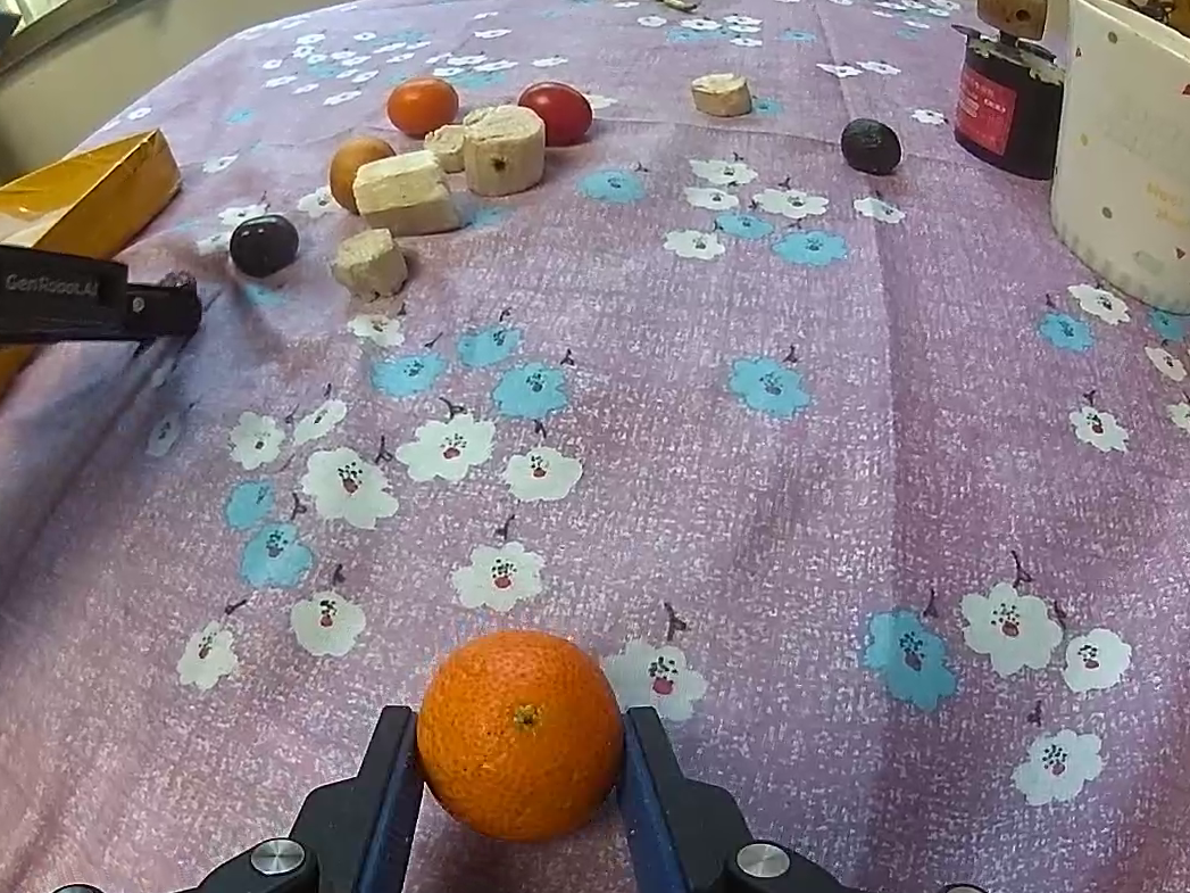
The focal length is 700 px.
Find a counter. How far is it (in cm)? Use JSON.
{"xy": [741, 493], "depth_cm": 15.8}
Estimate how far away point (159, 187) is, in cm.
32.5
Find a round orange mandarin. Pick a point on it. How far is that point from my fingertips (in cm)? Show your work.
Where the fingertips would meet: pixel (515, 738), depth: about 12.9 cm
Round orange mandarin: pixel (522, 751), depth: about 10.0 cm
Ahead = object depth - fingertip depth = 10.0 - 12.9 = -2.9 cm
Right of the fingertips: about 0.1 cm
Down from the fingertips: about -0.6 cm
Straight-line distance = sqrt(ahead^2 + right^2 + down^2) = sqrt((-2.9)^2 + 0.1^2 + (-0.6)^2) = 3.0 cm
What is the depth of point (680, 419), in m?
0.175
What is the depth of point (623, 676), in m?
0.140
